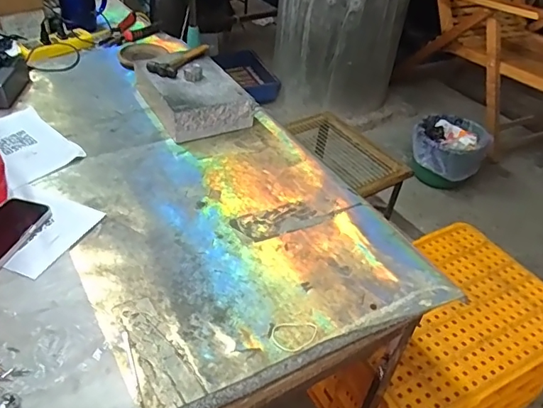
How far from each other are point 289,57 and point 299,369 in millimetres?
1374

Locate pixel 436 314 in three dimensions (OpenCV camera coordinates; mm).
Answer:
(317, 213, 934)

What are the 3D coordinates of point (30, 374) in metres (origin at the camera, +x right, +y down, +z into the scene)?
(-0.247, 0.175, 0.467)

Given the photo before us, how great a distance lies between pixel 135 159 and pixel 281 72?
1133mm

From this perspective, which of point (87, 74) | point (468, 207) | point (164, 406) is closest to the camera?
point (164, 406)

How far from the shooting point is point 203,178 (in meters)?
0.730

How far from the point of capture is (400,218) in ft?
4.798

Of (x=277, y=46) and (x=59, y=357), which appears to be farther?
(x=277, y=46)

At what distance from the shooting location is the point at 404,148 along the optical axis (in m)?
1.707

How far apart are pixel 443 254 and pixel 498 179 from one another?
73.2cm

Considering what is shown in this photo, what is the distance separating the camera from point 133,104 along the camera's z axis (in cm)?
88.2

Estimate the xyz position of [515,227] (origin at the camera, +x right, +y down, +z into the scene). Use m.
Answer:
(0.743, 0.070, 1.493)

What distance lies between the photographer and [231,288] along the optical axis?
580 mm

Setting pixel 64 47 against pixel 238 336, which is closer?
pixel 238 336

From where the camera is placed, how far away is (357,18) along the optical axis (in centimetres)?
152.6

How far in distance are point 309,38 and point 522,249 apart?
36.29 inches

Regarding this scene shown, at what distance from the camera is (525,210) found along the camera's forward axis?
154.1cm

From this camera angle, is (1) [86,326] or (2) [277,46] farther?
(2) [277,46]

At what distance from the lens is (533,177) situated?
64.80 inches

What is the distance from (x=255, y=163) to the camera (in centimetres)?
77.0

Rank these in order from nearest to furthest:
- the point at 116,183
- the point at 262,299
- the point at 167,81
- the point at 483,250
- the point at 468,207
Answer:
the point at 262,299, the point at 116,183, the point at 167,81, the point at 483,250, the point at 468,207

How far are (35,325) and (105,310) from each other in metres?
0.076

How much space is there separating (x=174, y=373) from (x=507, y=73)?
1.536 metres
